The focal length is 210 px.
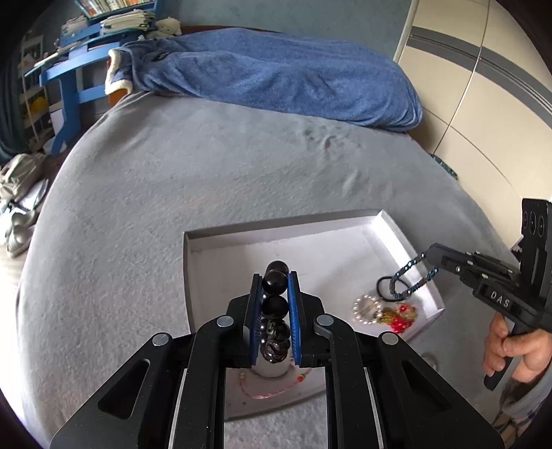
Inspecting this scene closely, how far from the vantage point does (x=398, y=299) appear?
0.794ft

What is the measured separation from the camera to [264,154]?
16.45 inches

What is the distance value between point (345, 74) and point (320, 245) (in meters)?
0.864

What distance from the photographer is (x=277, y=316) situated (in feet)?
0.352

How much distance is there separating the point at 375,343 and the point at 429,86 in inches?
74.53

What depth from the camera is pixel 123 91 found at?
486mm

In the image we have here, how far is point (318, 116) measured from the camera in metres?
0.746

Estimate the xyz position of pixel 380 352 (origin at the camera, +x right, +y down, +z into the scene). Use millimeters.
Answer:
(37, 45, 60)

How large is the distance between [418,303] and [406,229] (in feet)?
0.537

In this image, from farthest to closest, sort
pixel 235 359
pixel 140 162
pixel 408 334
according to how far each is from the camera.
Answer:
pixel 140 162 > pixel 408 334 > pixel 235 359

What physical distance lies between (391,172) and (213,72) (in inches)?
27.29

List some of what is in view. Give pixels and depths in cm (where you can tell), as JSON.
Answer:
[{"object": "blue blanket", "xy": [286, 76], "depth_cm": 65.1}, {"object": "shallow white box", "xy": [276, 235], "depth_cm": 26.7}, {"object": "blue desk", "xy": [69, 69]}, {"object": "blue braided bracelet", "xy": [408, 280]}, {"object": "black bead bracelet", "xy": [275, 282]}, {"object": "black hair tie", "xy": [383, 288]}]

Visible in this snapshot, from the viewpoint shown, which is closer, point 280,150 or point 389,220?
point 389,220

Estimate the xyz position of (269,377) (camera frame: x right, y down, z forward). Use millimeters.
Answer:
(-7, 139, 163)

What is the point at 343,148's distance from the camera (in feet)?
1.756

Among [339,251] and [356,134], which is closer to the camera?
[339,251]

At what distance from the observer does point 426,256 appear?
175 millimetres

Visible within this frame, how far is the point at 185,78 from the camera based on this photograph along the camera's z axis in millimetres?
571
